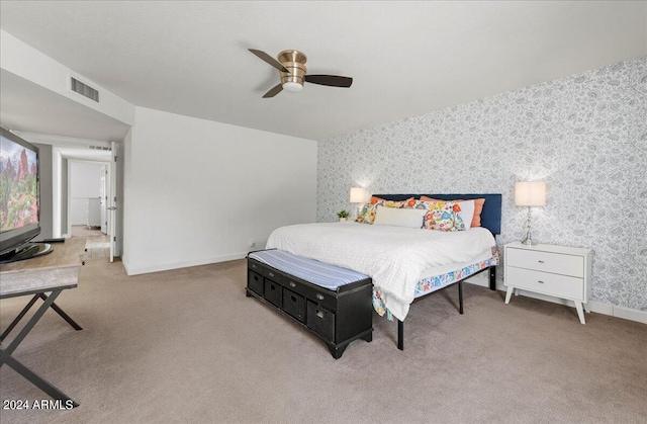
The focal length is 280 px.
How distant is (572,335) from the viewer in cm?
229

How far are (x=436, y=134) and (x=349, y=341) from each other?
3213 millimetres

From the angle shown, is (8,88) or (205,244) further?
(205,244)

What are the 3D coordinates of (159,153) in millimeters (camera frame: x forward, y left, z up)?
(4082, 2415, 862)

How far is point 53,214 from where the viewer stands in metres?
5.50

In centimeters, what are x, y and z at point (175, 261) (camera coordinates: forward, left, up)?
(428, 228, -76)

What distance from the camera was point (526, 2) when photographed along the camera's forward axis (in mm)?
1810

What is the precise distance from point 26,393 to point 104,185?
7.60 m

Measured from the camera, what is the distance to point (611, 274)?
2.68 metres

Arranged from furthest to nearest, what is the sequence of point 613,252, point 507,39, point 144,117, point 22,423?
1. point 144,117
2. point 613,252
3. point 507,39
4. point 22,423

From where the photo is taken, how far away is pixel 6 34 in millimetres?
2170

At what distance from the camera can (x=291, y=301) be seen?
2.41 m

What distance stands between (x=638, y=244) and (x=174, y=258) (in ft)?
18.0

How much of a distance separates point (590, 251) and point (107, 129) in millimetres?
6096

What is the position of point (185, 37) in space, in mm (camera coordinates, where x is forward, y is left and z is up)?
(2217, 1102, 1388)

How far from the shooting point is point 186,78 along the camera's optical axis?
9.64ft

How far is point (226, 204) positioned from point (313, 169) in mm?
2083

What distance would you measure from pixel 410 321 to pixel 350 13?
255 centimetres

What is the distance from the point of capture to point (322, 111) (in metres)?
4.05

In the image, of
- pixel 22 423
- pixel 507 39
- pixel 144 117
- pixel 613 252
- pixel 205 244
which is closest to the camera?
pixel 22 423

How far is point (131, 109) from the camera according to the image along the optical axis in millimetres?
3760

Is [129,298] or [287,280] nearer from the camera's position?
[287,280]
